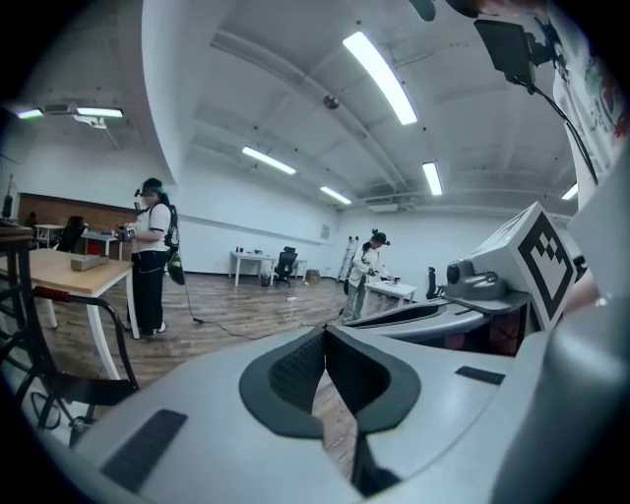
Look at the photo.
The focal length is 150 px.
From where this photo was taken, how far away is point (315,203) in meters? Answer: 5.76 metres
Tell me which of point (246,309) and point (376,146) sits nearer to the lens. Answer: Point (246,309)
Depth estimate for point (373,256), please. Report lengths in meters. Answer: 2.35 metres
I'd like the distance from the camera to point (322,319). Report lengths in meters. Answer: 2.44 metres
